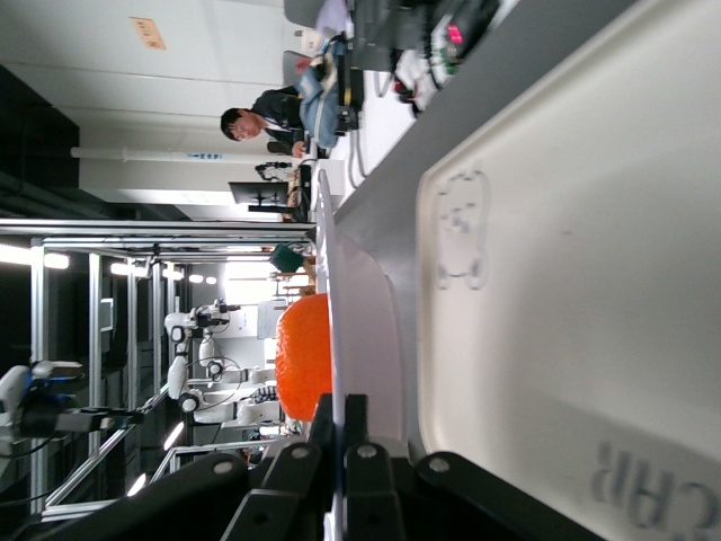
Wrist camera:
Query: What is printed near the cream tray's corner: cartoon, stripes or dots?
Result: Cartoon
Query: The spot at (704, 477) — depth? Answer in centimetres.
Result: 15.9 cm.
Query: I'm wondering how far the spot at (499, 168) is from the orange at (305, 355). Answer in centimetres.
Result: 19.3 cm.
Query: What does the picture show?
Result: A sideways view of a black gripper holding the edge of a white dish with an orange fruit-like object, beside a cream tray, with robot arms and a seated person in the background.
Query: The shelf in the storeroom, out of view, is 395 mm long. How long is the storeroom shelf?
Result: The storeroom shelf is 395 mm long.
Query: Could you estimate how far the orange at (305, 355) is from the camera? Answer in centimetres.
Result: 20.2 cm.
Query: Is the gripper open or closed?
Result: Closed on a thin edge
